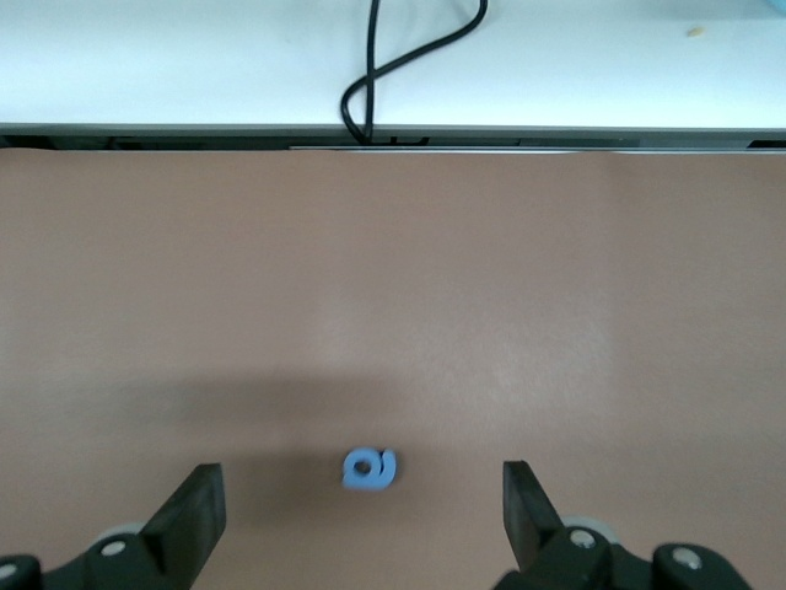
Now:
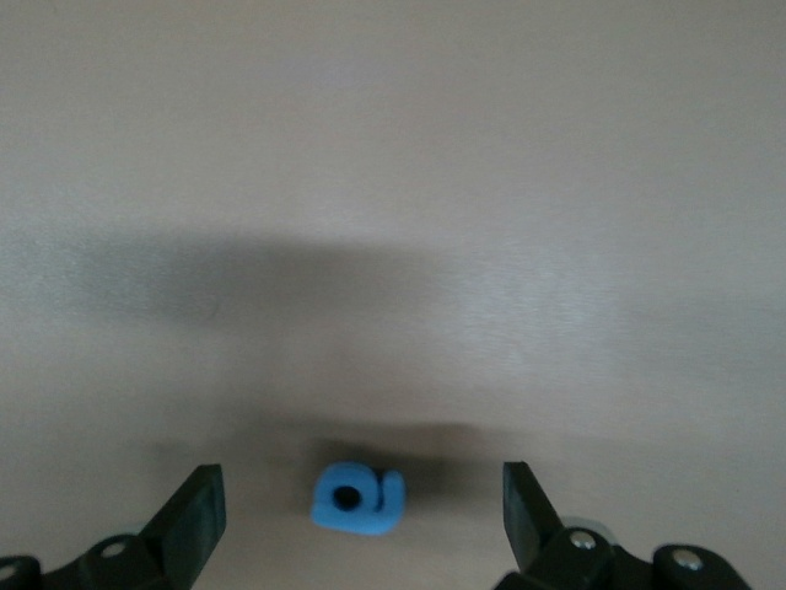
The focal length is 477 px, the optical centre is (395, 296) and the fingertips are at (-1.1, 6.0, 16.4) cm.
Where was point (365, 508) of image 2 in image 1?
[373, 473]
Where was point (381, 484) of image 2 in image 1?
[382, 458]
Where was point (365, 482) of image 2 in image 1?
[372, 458]
